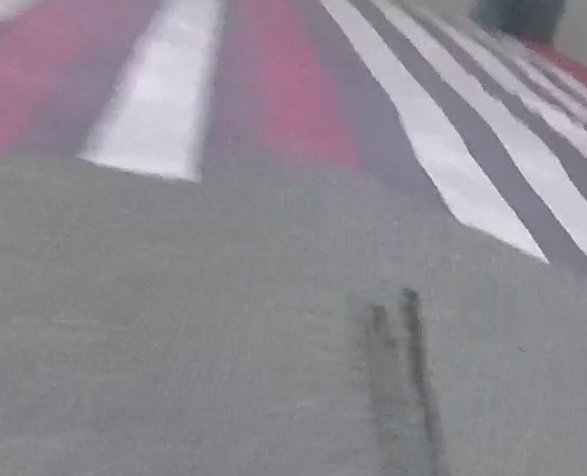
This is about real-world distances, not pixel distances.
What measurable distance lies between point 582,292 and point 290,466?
0.562ft

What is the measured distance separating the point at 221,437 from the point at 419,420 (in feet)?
0.169

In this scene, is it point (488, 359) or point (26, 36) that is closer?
point (488, 359)

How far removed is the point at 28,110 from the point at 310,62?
22.0 centimetres

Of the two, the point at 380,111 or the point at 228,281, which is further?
the point at 380,111

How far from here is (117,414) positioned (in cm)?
13.5

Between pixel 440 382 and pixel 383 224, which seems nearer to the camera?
pixel 440 382

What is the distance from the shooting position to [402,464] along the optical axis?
142 millimetres

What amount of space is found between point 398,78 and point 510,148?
0.358 feet

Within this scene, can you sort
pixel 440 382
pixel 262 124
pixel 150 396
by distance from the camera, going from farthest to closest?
pixel 262 124 > pixel 440 382 > pixel 150 396

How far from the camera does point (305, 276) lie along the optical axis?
197 millimetres

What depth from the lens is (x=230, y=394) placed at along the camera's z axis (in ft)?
0.489

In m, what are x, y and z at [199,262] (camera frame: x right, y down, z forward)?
(-0.028, 0.007, 0.191)

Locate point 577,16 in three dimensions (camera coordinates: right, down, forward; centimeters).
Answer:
(95.5, -81.8, 201.6)

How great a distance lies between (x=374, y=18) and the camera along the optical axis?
2.264 feet

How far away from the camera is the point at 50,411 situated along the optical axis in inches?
5.14

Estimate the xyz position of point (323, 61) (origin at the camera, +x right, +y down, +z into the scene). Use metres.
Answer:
(0.019, -0.128, 0.452)

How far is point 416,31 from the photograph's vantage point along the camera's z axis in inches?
27.40

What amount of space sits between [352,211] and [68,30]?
0.258m

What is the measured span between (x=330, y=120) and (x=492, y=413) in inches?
8.36

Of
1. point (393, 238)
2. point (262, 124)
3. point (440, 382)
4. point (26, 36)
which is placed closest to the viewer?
point (440, 382)

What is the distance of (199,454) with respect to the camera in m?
0.132

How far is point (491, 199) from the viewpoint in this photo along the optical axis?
0.307 meters
